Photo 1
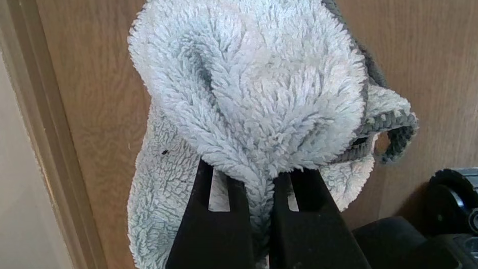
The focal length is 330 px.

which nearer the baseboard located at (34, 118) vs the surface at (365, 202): The baseboard located at (34, 118)
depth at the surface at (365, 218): 58.8cm
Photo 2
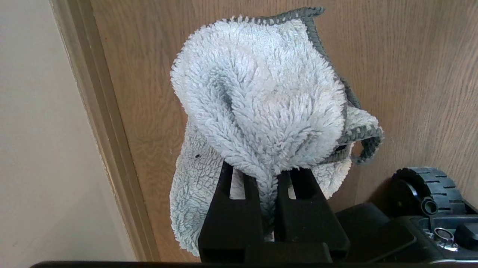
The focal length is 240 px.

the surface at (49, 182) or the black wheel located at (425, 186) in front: The surface at (49, 182)
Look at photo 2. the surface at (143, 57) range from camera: 43.8cm
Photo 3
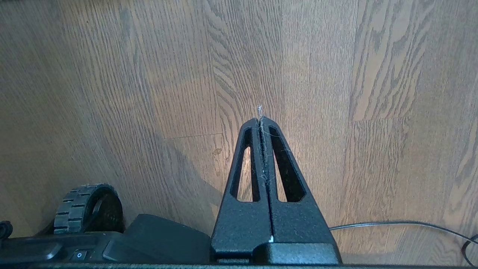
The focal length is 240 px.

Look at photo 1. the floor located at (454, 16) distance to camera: 44.5cm
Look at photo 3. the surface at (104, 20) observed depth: 39.9cm
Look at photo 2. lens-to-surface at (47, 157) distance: 32.8cm
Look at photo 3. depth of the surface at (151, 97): 45.4cm
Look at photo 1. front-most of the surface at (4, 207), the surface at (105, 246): The surface at (4, 207)
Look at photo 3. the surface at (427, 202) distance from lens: 54.8cm
